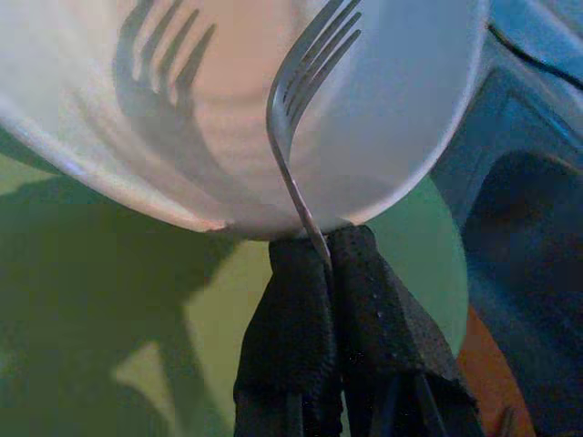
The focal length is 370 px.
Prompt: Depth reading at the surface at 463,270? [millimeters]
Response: 160

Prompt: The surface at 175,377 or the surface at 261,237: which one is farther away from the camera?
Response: surface at 175,377

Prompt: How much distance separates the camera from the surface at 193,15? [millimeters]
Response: 126

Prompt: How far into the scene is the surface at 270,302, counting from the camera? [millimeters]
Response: 70

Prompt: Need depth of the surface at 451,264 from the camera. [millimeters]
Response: 160

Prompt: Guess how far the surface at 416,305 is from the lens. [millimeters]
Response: 69

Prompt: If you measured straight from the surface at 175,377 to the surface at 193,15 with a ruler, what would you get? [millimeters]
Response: 117

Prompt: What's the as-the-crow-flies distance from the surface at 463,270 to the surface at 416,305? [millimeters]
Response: 105

